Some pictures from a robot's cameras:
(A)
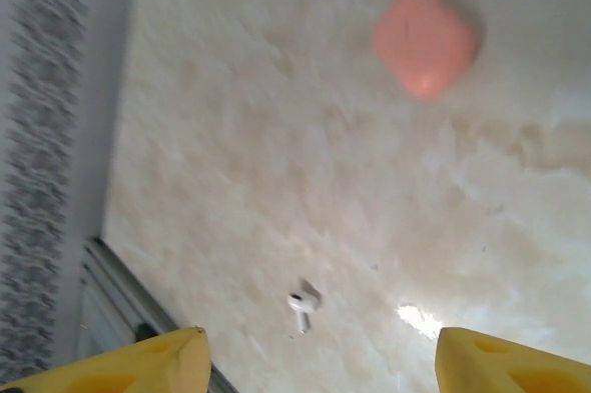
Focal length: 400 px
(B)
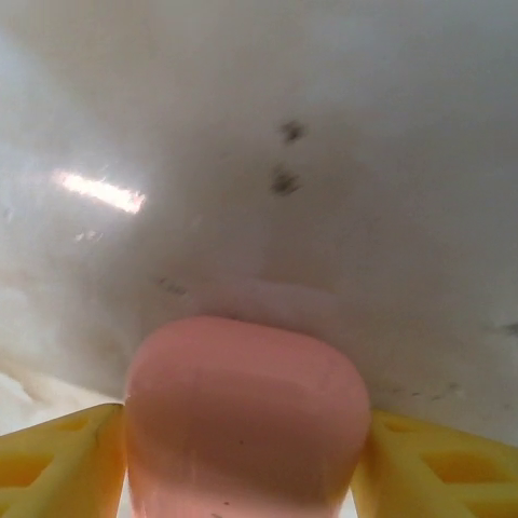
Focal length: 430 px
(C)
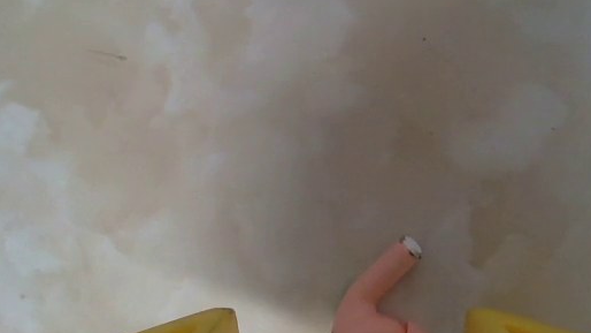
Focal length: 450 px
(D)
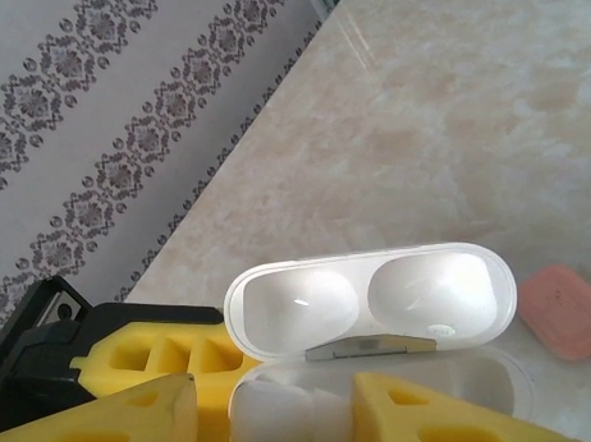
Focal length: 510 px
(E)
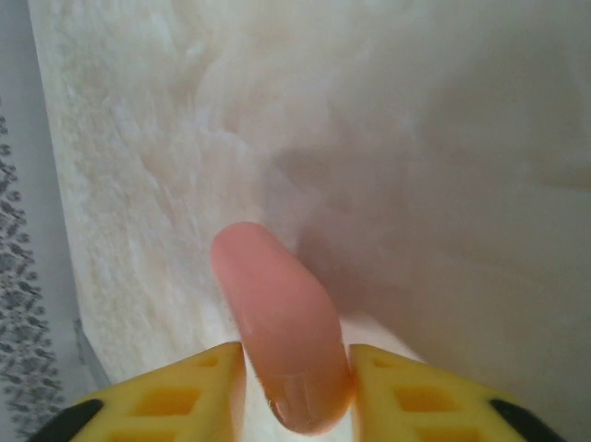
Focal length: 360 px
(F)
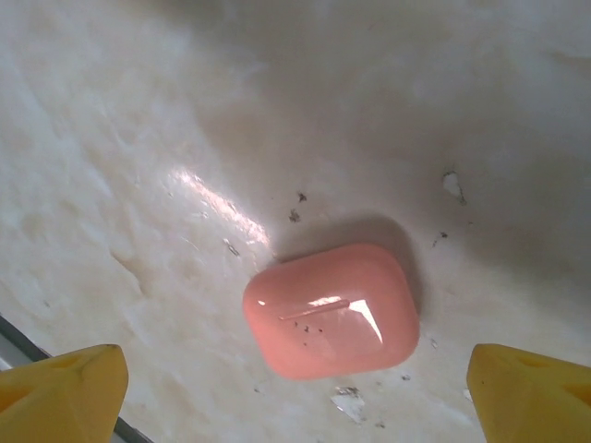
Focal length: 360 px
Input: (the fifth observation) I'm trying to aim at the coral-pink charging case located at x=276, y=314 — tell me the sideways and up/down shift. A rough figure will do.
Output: Left by 5 mm; up by 21 mm.
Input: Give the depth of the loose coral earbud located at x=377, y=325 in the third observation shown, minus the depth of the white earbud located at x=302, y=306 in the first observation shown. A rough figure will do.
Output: -187 mm.
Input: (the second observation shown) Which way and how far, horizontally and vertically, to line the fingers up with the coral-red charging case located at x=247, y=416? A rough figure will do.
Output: Right by 1 mm; up by 15 mm.
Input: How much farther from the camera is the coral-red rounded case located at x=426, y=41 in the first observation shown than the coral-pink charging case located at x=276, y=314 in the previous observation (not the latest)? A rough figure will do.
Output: 128 mm.
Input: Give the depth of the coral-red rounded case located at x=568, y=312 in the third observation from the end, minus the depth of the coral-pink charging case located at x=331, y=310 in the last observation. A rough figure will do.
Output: 191 mm.
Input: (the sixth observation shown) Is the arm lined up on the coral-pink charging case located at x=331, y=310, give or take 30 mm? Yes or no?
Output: Yes.
